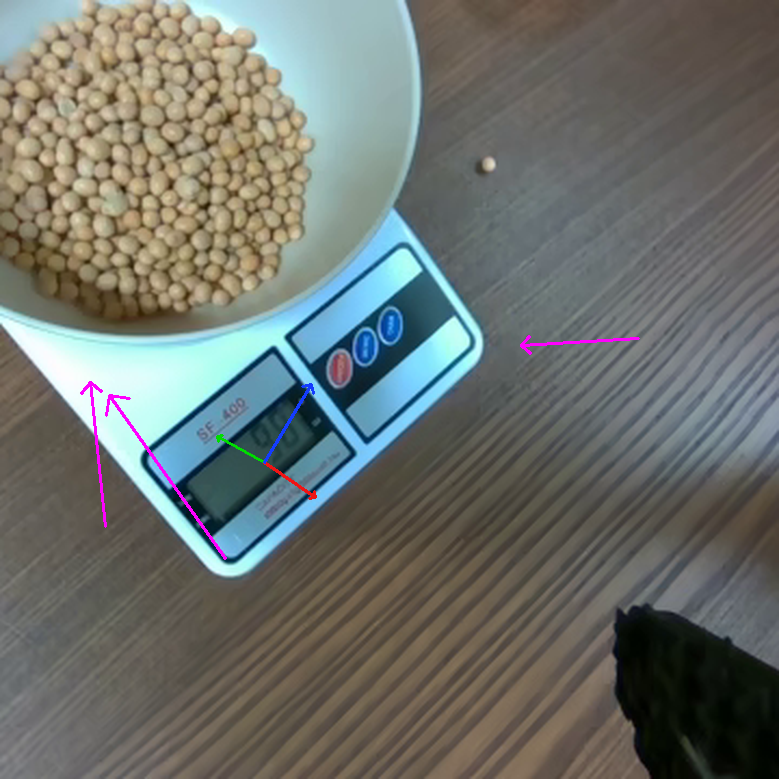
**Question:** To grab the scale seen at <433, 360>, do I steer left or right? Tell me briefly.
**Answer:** Right, as far as I can tell.

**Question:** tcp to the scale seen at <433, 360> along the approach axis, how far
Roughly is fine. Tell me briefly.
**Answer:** 8 in in the pointing direction.

